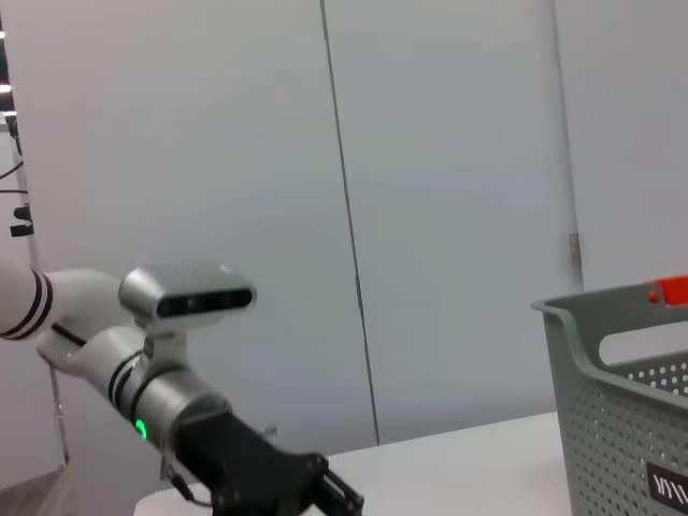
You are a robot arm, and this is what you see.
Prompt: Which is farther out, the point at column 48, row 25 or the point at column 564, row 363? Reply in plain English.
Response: Between the point at column 48, row 25 and the point at column 564, row 363, the greater distance from the camera belongs to the point at column 48, row 25.

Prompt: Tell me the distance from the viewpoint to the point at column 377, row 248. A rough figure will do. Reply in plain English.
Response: The point at column 377, row 248 is at a depth of 880 millimeters.

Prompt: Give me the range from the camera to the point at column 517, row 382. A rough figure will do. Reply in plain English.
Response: As far as I can tell, the point at column 517, row 382 is 902 millimeters from the camera.

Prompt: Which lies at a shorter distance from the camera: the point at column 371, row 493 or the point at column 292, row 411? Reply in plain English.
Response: Measured from the camera, the closer of the point at column 371, row 493 and the point at column 292, row 411 is the point at column 371, row 493.

